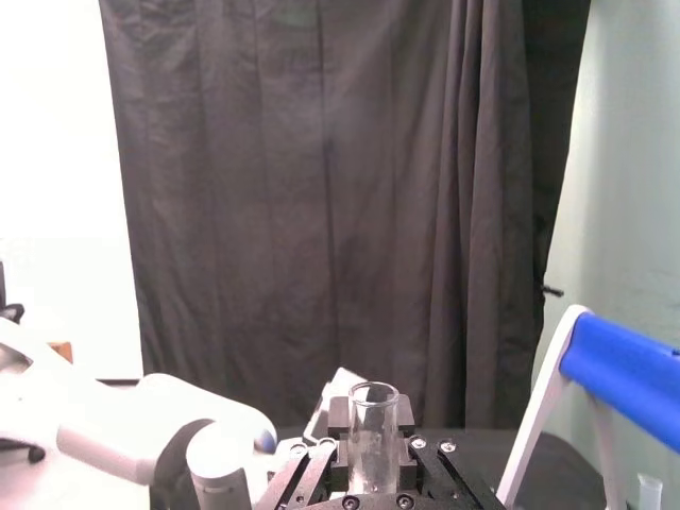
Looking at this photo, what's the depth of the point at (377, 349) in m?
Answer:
1.22 m.
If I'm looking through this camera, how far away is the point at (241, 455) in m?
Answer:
0.37 m.
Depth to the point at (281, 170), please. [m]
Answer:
1.21 m.
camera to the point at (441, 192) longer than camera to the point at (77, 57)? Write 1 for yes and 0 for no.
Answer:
0
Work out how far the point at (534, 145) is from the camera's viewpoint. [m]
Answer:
1.02 m.
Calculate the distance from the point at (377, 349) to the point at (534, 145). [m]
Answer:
0.68 m.
